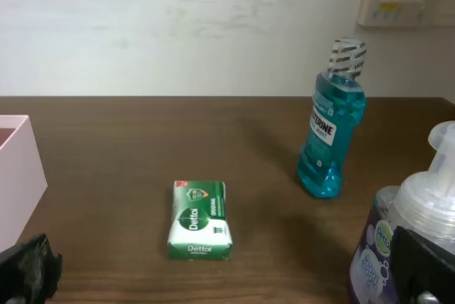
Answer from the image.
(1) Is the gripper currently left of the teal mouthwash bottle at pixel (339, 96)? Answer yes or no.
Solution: Yes
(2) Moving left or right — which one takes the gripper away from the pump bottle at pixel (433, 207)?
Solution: Left
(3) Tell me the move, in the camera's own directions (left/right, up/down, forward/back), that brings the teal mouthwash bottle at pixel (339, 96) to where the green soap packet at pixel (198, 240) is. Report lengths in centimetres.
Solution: Left by 14.1 centimetres / down by 13.1 centimetres / back by 4.3 centimetres
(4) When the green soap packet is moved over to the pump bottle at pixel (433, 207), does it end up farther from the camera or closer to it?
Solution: Closer
